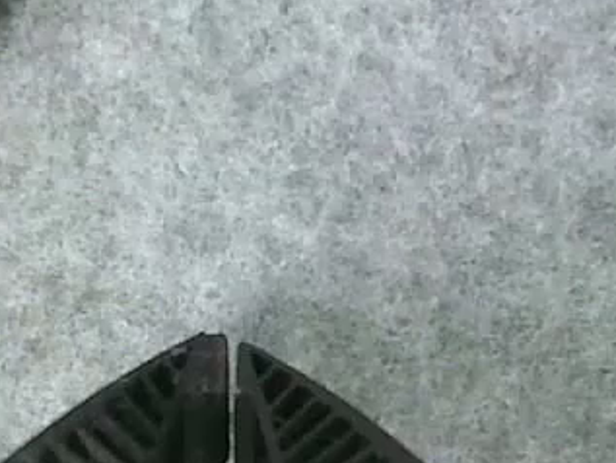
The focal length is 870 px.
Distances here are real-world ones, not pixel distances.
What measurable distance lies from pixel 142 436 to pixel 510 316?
6.1cm

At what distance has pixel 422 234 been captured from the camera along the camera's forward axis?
13.7cm

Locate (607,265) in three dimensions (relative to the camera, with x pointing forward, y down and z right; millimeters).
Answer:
(137, 5, 46)

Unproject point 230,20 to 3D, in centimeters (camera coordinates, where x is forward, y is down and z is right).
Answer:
(13.9, -3.4, -1.2)

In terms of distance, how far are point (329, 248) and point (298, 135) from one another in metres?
0.018

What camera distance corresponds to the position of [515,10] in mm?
140

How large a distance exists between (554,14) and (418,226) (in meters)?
0.040

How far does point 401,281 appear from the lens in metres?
0.137

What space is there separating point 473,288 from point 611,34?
1.81 inches

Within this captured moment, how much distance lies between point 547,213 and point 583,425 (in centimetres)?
3.3

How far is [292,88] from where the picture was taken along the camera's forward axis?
0.138 m

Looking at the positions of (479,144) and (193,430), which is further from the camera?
(479,144)

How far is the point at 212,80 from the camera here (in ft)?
0.454

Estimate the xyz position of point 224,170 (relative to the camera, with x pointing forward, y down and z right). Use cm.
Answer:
(13.8, -1.0, -1.3)

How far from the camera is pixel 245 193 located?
0.137 metres

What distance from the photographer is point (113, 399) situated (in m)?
0.109

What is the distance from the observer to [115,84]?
138mm

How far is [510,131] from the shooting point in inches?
5.44

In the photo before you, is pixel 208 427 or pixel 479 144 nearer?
pixel 208 427

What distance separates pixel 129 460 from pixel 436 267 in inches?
2.30

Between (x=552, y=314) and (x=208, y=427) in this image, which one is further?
(x=552, y=314)
